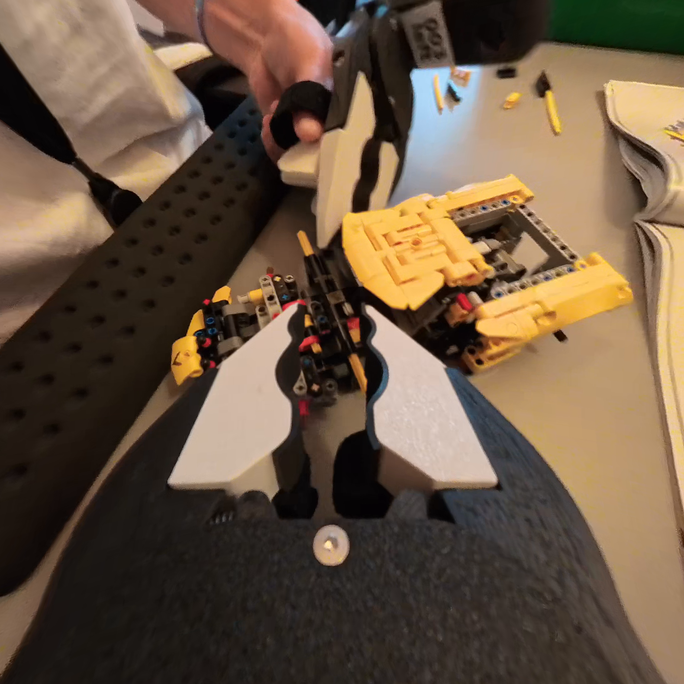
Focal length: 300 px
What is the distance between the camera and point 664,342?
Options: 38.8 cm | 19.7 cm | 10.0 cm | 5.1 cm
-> 19.7 cm
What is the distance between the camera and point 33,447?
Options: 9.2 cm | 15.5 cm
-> 15.5 cm
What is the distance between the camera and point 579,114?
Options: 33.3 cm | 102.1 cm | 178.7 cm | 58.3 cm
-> 33.3 cm
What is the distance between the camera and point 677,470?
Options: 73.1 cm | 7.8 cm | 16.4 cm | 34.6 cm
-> 16.4 cm
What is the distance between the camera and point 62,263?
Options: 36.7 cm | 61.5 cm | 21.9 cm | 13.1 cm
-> 21.9 cm
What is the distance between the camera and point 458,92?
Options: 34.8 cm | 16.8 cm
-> 34.8 cm
